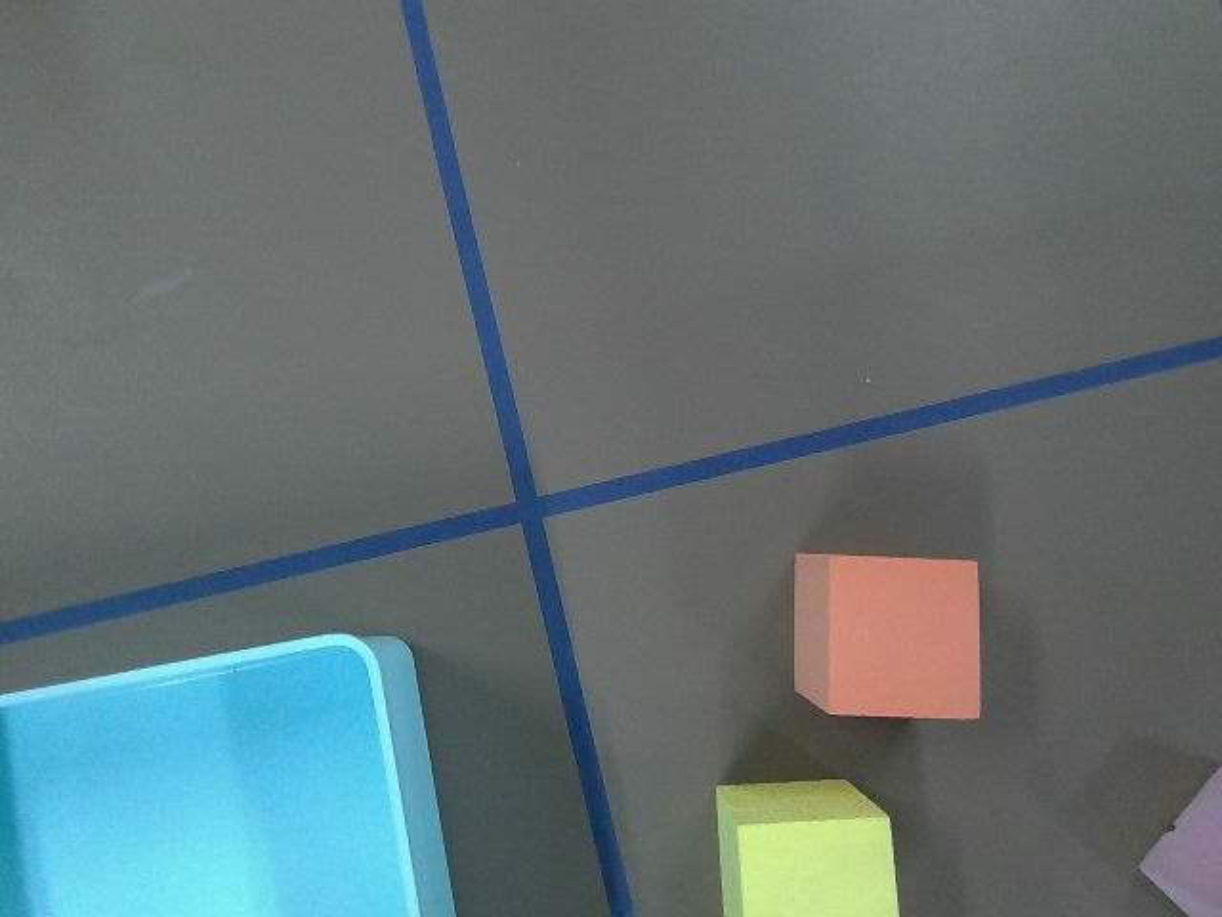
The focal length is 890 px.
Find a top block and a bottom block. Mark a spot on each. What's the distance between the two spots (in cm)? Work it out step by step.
Top block: at (884, 625), depth ~ 34.3 cm
Bottom block: at (804, 845), depth ~ 33.7 cm
Difference across the image ~ 8.9 cm
Depth difference = 34.3 - 33.7 = 0.6 cm
Distance = sqrt(difference across the image**2 + depth difference**2) = sqrt(8.9**2 + 0.6**2) = 8.9 cm
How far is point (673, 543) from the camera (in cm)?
40.9
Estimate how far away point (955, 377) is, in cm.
42.1
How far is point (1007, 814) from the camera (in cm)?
40.3
